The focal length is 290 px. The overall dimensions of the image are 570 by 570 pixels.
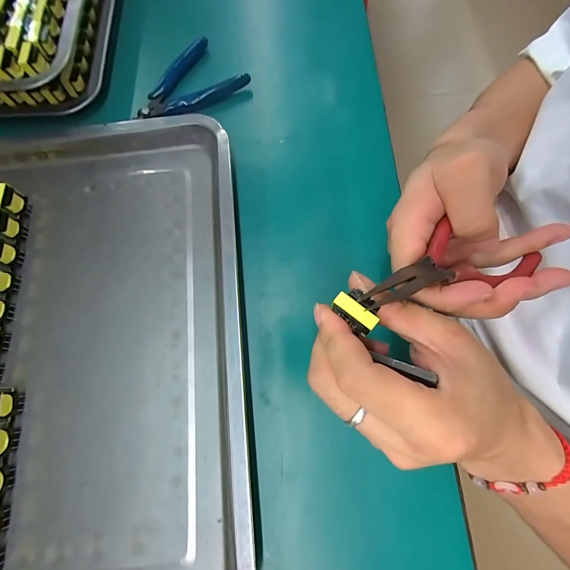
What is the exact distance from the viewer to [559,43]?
0.26 meters

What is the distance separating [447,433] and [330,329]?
64 millimetres

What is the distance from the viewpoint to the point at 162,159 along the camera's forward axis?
11.00 inches

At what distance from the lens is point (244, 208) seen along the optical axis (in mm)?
402

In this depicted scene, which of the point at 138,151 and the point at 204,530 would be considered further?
the point at 138,151

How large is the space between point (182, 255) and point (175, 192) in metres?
0.07

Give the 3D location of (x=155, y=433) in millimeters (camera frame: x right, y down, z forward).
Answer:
(-94, 109, 213)

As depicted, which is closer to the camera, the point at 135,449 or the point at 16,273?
the point at 135,449

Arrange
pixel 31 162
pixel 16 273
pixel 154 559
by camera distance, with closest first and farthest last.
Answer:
pixel 154 559 < pixel 16 273 < pixel 31 162

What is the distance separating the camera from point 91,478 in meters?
0.21

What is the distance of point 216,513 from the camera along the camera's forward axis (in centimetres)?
19.6

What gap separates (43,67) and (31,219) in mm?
139

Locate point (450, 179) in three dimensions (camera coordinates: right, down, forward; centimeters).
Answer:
(9.4, -6.0, 16.6)

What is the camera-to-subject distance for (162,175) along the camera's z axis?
27.8 centimetres

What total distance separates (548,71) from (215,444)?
413 millimetres

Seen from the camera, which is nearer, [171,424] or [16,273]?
[171,424]

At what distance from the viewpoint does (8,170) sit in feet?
0.91

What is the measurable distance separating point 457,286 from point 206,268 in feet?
0.60

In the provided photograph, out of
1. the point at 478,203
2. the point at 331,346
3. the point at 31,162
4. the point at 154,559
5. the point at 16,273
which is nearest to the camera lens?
the point at 331,346

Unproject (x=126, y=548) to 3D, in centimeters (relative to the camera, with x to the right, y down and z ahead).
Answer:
(-10.4, 17.4, 19.2)

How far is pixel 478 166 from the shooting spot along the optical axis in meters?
0.16

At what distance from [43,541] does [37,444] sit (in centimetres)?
6.1

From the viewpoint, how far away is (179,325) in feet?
0.77
